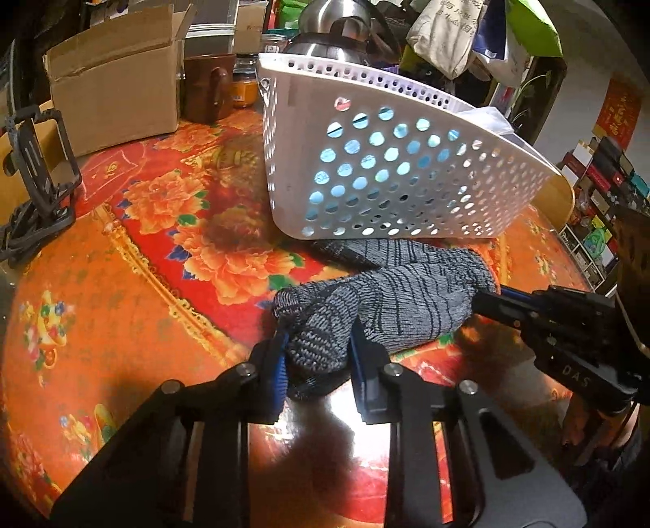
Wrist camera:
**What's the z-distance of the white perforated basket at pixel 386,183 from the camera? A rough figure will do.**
14 cm

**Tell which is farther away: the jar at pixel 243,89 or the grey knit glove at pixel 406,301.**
the jar

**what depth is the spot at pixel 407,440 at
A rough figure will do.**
5 cm

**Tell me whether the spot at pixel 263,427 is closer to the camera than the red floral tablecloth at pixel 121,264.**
yes

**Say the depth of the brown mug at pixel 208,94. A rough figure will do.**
29 cm

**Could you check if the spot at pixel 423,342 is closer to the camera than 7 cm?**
no

